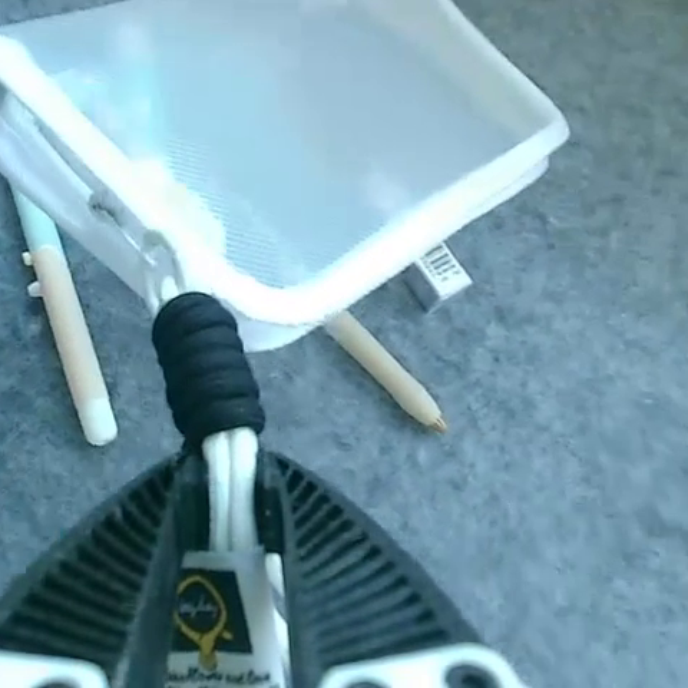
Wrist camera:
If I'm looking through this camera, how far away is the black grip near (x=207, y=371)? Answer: 12.6 cm.
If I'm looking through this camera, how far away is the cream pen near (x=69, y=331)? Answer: 23.8 cm.
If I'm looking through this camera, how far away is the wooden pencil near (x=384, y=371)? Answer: 24.5 cm.
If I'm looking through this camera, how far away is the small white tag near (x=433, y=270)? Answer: 25.2 cm.
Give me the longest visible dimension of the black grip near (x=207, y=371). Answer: 3.0 cm.
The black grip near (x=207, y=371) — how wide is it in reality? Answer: 1.7 cm.
